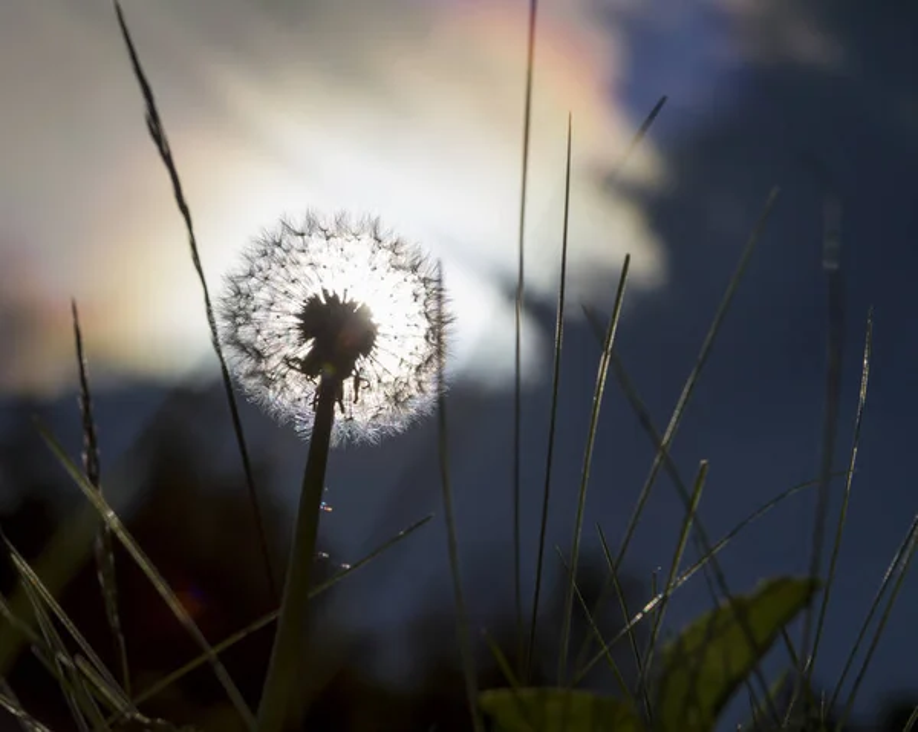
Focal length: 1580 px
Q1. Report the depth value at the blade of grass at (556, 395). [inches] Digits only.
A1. 12.1

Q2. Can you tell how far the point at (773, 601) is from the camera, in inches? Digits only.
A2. 10.0

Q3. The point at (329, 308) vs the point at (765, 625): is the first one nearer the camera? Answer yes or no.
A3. no

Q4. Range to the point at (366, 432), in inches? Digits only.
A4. 17.7

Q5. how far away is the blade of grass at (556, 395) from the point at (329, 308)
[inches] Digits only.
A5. 4.4

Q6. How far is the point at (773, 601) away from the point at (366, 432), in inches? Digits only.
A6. 8.3

